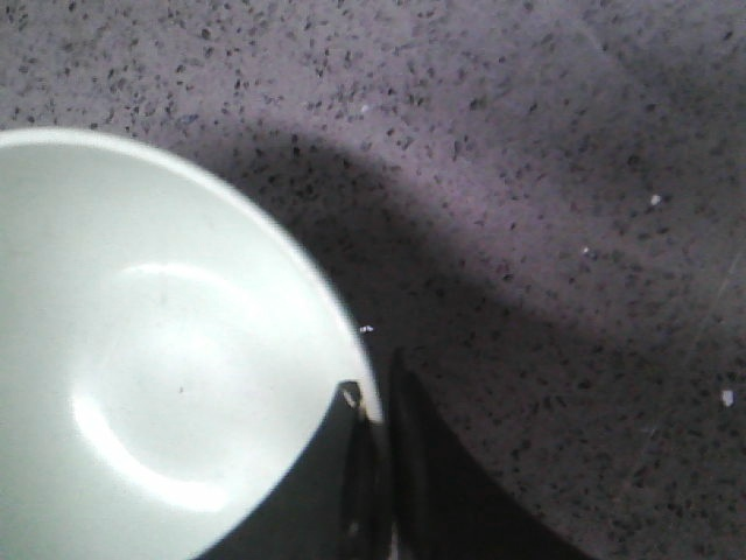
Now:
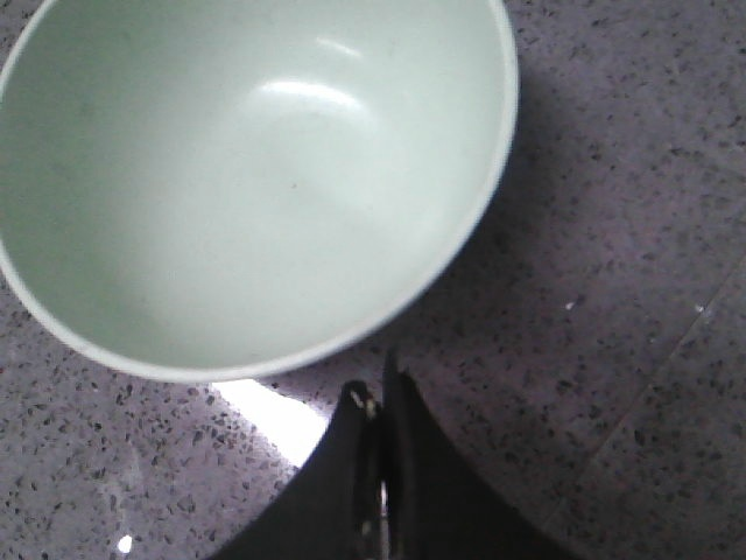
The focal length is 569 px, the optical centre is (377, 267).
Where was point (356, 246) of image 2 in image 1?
[282, 461]
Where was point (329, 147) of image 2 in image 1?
[218, 350]
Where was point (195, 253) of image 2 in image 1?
[118, 509]
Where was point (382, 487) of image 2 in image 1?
on the gripper
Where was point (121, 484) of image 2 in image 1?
out of view
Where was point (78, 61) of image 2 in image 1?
out of view
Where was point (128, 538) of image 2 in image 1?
out of view
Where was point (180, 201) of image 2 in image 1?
[80, 455]
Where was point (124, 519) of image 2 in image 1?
out of view
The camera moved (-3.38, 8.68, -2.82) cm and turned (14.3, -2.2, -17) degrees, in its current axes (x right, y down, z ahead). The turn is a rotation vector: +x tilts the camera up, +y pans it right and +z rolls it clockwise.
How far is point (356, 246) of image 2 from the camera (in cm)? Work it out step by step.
In image 1: (282, 461)
Lens distortion: small
Corrected for the turn = (282, 461) rotated by (-14.3, 2.2, 17) degrees = (213, 594)
Parallax in y = 594 - 246 = 348 px
Pixels from centre = 594 - 267 = 327 px
Depth = (focal length * move down - pixels from centre * move ahead) / parallax = (569 * 8.68 - 327 * (-2.82)) / 348 = (4938.92 - (-922.14)) / 348 = 5861.06 / 348 = 16.8 cm
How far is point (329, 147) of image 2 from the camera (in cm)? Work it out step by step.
In image 1: (218, 350)
Lens distortion: small
Corrected for the turn = (218, 350) rotated by (-14.3, 2.2, 17) degrees = (193, 449)
Parallax in y = 449 - 147 = 302 px
Pixels from centre = 449 - 267 = 182 px
Depth = (focal length * move down - pixels from centre * move ahead) / parallax = (569 * 8.68 - 182 * (-2.82)) / 302 = (4938.92 - (-513.24)) / 302 = 5452.16 / 302 = 18.1 cm
